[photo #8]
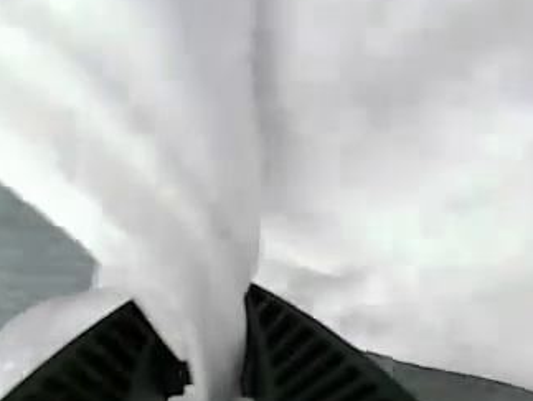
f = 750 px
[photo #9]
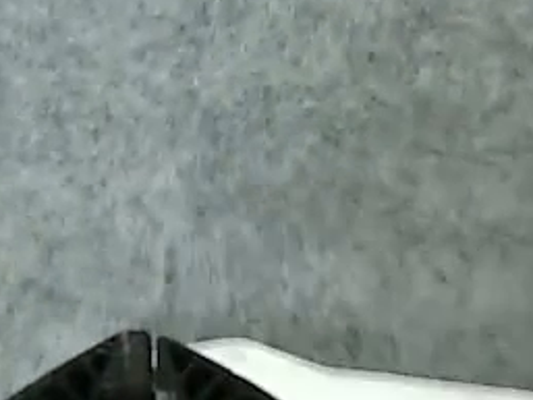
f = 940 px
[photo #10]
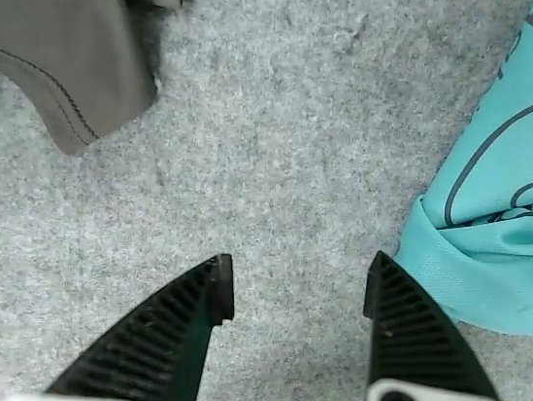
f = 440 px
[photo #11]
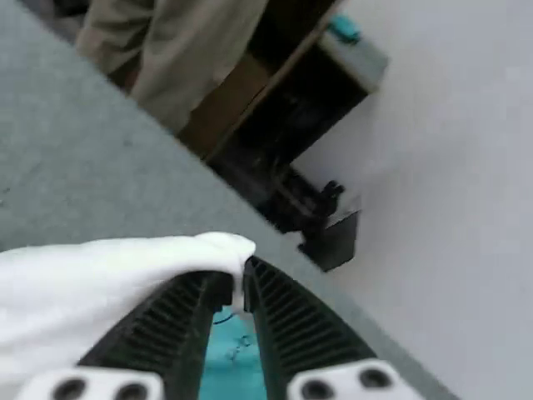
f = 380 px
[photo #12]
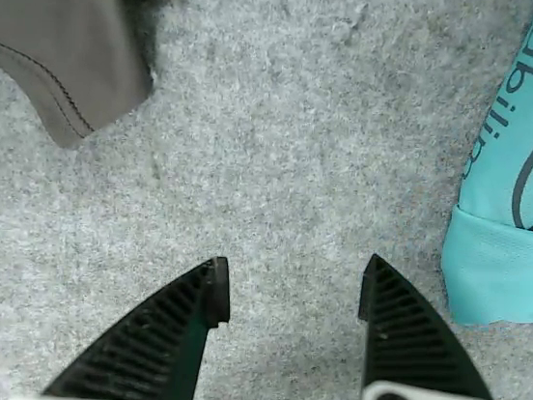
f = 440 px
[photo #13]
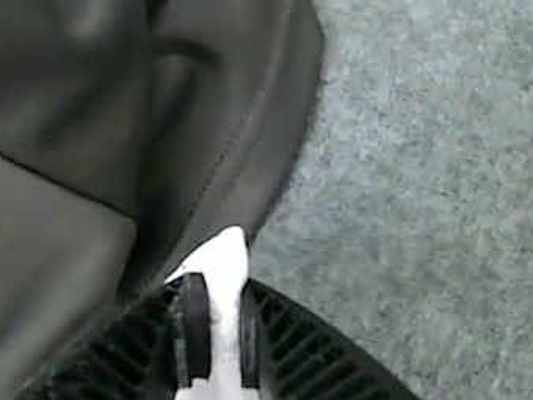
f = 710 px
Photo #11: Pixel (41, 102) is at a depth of 0.43 m.
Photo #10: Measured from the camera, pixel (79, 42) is 0.18 m away.
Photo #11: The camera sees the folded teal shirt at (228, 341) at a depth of 0.39 m.
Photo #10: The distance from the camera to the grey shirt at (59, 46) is 0.18 m.
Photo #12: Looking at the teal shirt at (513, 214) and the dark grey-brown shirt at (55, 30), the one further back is the teal shirt.
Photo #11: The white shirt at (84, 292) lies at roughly 0.12 m from the camera.
